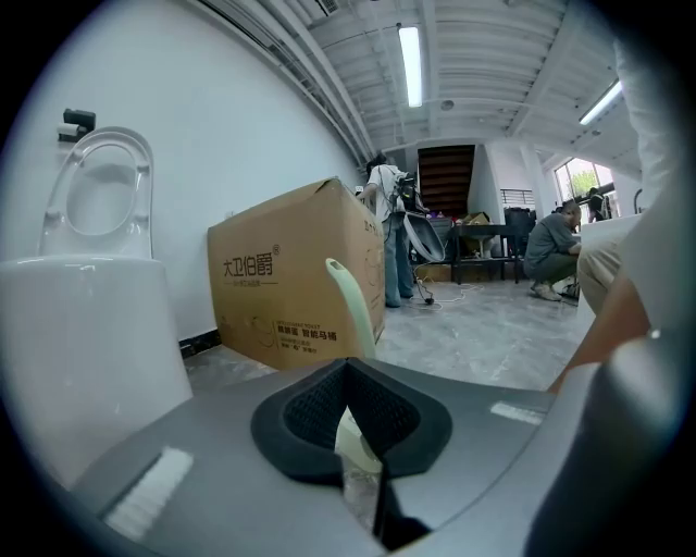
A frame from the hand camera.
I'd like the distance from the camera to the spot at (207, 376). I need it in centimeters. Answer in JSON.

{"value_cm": 48}

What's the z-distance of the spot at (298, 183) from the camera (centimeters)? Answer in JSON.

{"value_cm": 145}

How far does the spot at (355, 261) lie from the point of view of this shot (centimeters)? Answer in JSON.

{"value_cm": 48}

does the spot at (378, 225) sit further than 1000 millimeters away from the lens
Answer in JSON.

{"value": false}

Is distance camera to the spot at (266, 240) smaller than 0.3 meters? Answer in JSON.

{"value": false}

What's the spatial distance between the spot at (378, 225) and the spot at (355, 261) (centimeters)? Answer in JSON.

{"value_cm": 37}

